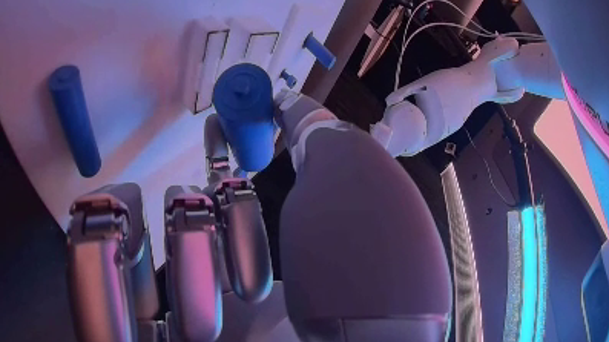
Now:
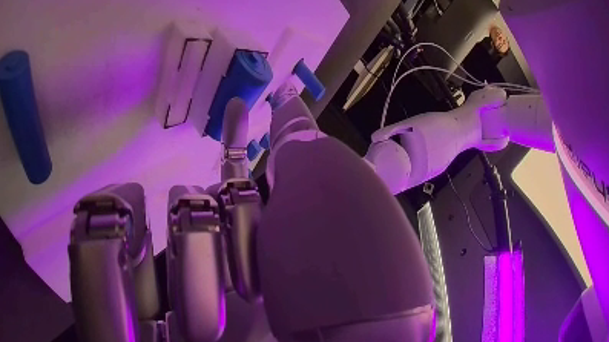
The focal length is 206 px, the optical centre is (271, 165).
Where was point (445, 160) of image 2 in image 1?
[461, 116]
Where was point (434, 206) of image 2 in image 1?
[458, 166]
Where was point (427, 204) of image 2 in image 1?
[450, 165]
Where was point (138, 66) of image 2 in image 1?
[168, 63]
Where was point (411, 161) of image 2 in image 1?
[427, 120]
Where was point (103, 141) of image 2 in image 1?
[141, 133]
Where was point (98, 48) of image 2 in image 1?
[134, 53]
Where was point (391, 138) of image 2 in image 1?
[406, 99]
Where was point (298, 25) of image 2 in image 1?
[304, 2]
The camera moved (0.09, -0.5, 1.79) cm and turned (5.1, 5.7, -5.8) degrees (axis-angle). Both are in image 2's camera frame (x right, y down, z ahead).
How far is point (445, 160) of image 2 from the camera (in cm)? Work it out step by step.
Match in image 1: (461, 116)
Lens distortion: too large to triangulate
Depth by eye ≈ 33.5 cm
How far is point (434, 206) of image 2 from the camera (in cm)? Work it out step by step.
Match in image 1: (458, 166)
Lens distortion: too large to triangulate
Depth by eye ≈ 230.4 cm
